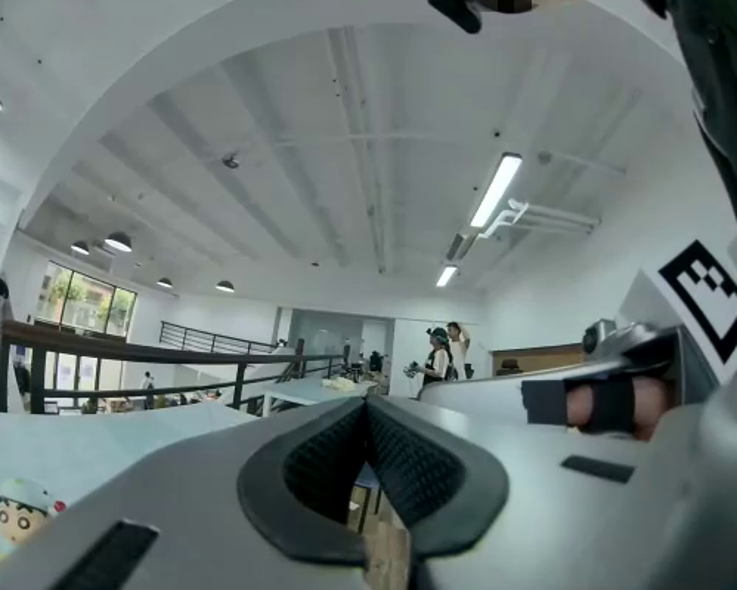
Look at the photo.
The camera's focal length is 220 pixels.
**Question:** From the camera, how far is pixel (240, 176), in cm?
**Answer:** It's roughly 310.3 cm from the lens.

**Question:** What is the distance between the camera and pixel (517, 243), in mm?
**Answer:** Pixel (517, 243) sits about 3589 mm away.

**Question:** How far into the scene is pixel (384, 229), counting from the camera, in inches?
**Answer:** I'd say 157.7 in.

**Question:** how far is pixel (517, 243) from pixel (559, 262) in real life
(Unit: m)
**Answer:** About 0.807 m, straight-line.

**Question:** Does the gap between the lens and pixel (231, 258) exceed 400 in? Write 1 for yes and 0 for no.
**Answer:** 0

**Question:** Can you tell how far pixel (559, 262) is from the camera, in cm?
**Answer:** Around 309.2 cm.

